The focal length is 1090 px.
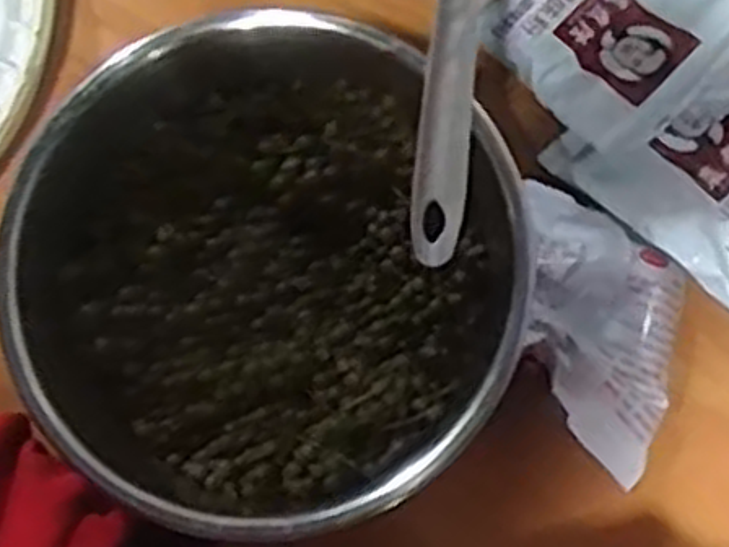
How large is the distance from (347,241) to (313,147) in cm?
3.4

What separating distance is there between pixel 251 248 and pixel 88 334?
0.195ft

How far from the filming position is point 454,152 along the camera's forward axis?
0.299 m

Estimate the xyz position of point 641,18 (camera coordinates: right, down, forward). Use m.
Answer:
(0.103, -0.095, 0.398)

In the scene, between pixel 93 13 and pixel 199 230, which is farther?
pixel 93 13

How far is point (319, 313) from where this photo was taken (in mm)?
366

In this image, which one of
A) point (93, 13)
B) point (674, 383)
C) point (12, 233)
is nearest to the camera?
point (12, 233)

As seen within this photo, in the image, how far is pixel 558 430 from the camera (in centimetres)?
38.4

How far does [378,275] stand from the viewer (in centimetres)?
36.7

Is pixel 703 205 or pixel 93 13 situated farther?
pixel 93 13

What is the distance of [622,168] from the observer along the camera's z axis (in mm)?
380

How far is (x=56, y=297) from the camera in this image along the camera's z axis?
1.160 ft

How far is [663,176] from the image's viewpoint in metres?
0.377

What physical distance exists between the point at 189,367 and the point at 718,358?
18.7 centimetres

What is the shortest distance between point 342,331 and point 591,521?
0.112 m

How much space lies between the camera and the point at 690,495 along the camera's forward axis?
387 millimetres

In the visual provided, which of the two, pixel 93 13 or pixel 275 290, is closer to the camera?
pixel 275 290

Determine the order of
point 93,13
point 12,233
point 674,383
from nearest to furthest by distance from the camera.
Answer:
1. point 12,233
2. point 674,383
3. point 93,13

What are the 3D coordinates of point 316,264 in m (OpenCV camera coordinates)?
(-0.016, -0.003, 0.367)

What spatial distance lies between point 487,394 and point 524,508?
91 millimetres

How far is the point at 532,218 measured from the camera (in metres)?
0.359

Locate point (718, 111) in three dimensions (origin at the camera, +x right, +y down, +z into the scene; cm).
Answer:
(12.6, -5.8, 38.2)
